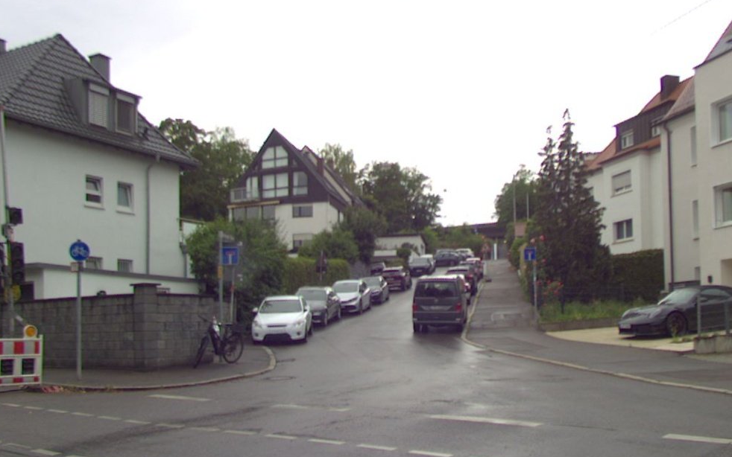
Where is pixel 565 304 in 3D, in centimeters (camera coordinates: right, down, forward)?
(819, 306, 3036)

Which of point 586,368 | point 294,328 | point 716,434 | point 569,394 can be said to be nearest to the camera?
point 716,434

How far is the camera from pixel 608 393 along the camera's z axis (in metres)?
11.8

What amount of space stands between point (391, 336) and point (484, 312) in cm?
1021

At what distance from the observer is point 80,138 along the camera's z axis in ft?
86.4

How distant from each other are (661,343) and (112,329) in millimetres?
14186

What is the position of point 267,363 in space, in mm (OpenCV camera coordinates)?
(-2642, 3529, 19737)

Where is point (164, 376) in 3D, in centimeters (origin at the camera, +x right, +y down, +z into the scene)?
(-444, 319, 1622)

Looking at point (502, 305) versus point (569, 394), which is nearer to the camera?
point (569, 394)

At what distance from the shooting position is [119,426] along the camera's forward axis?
10096 millimetres

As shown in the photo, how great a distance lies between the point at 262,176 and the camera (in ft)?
232

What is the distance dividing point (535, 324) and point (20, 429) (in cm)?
2153

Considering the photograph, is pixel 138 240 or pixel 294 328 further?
pixel 138 240

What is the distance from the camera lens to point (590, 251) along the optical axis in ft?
101

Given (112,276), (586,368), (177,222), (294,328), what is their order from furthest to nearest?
(177,222)
(112,276)
(294,328)
(586,368)

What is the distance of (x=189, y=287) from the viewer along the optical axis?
86.5ft

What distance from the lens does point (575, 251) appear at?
30.4 meters

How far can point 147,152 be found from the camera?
29086mm

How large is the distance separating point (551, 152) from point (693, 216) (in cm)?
644

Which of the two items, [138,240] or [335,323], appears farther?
[335,323]

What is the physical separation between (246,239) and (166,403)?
16.3 meters

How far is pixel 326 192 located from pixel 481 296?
28.3 metres

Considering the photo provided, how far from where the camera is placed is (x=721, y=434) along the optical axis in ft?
25.5
